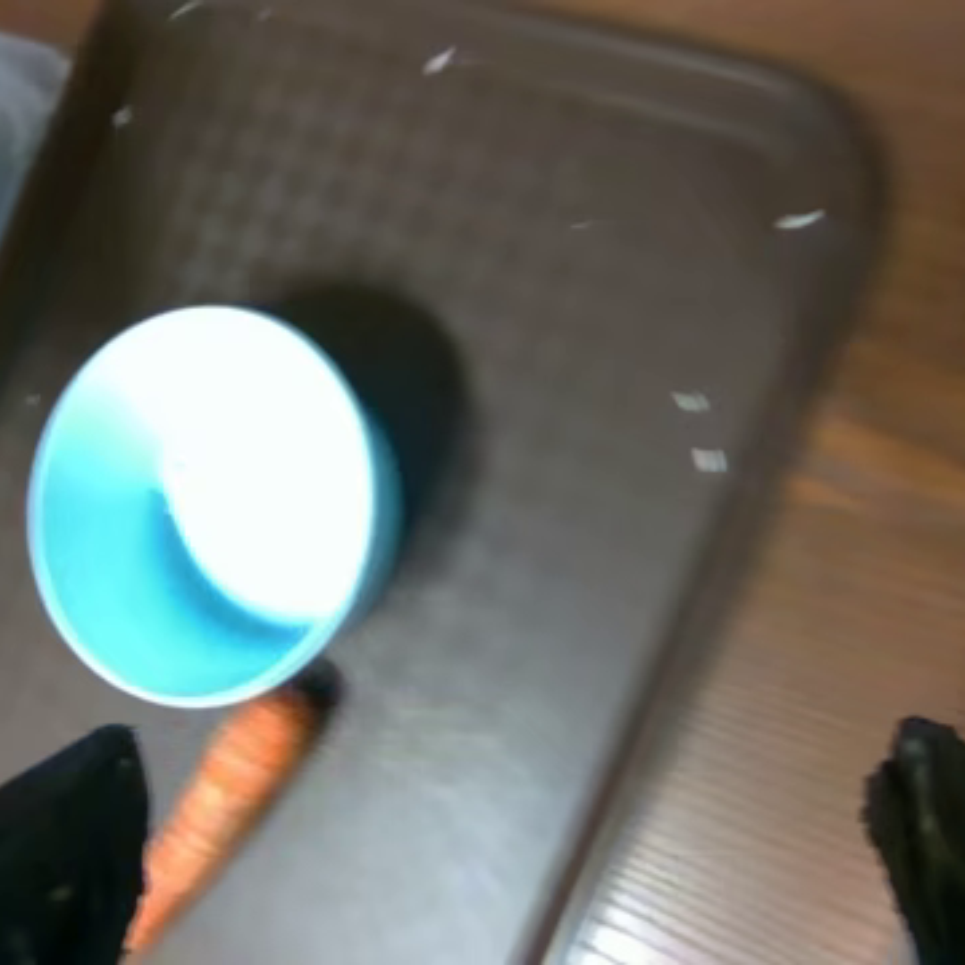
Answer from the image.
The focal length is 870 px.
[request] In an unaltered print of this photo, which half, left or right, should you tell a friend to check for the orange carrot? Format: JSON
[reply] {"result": "left"}
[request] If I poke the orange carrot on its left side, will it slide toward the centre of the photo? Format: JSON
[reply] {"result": "yes"}
